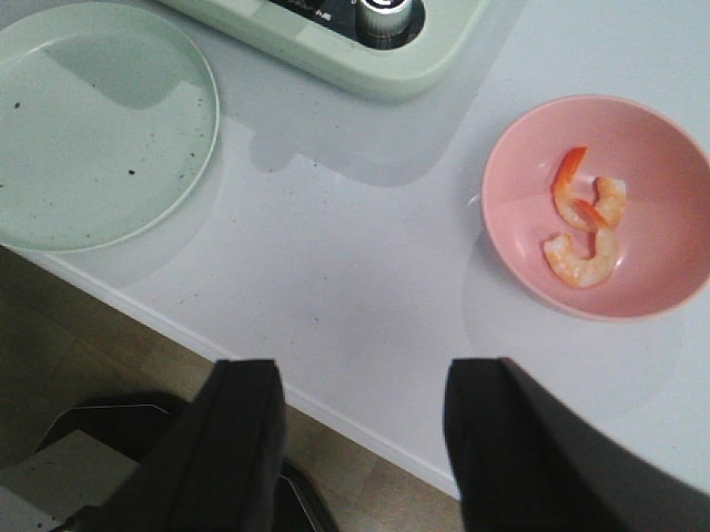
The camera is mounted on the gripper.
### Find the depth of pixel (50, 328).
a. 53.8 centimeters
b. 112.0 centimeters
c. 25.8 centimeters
b.

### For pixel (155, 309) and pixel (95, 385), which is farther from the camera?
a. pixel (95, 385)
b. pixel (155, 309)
a.

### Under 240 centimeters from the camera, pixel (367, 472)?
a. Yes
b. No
a.

